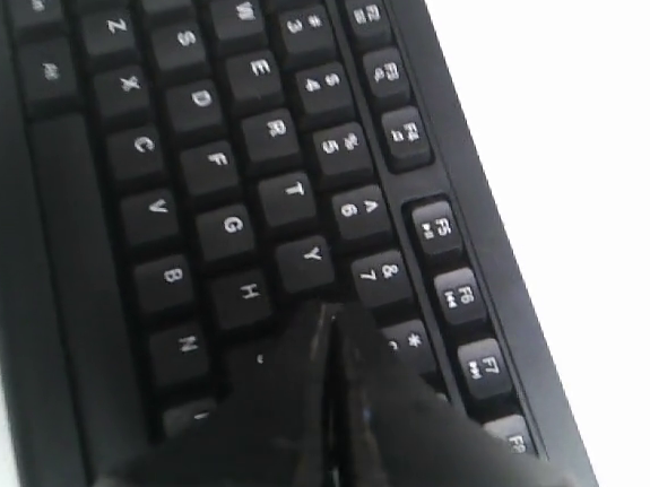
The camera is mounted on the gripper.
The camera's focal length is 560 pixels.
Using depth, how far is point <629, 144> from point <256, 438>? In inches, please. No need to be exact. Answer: 7 inches
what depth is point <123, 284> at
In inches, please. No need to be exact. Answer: 6 inches
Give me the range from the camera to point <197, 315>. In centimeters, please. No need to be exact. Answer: 15 centimeters
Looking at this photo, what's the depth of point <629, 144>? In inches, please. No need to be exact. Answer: 7 inches
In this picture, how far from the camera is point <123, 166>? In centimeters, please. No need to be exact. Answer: 16 centimeters
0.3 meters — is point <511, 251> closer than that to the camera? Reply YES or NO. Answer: YES
